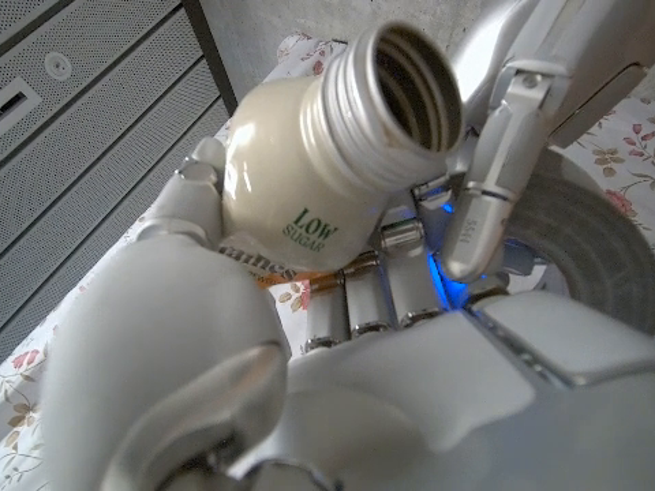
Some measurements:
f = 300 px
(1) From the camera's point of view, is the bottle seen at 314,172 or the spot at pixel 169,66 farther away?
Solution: The spot at pixel 169,66, by depth.
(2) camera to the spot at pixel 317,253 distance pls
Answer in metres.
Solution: Somewhere near 0.102 metres.
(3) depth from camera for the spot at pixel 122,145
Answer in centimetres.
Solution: Looks like 116.9 centimetres.
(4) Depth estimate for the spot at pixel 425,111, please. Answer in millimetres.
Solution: 92 millimetres.
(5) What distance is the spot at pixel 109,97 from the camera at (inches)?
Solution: That's 42.2 inches.
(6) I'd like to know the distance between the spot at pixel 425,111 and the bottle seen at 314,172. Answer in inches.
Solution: Around 1.4 inches.
